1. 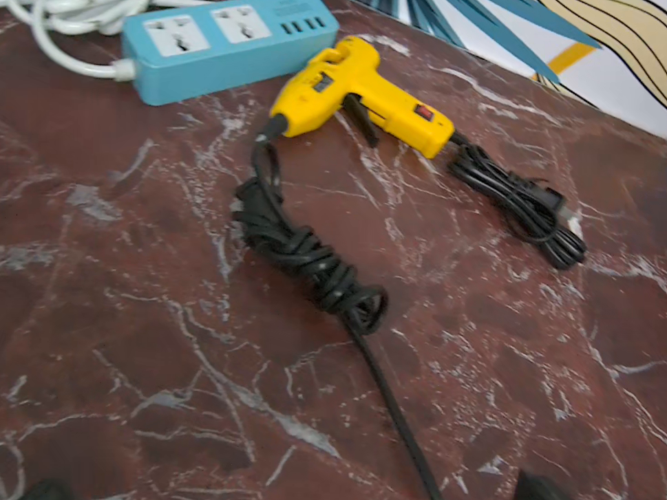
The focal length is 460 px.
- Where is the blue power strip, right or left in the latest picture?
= left
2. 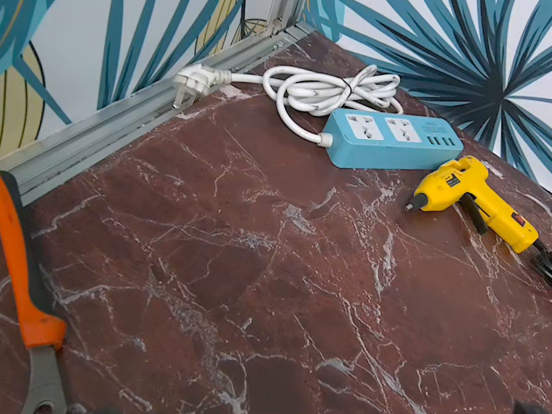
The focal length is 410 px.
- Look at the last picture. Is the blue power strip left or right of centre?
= right
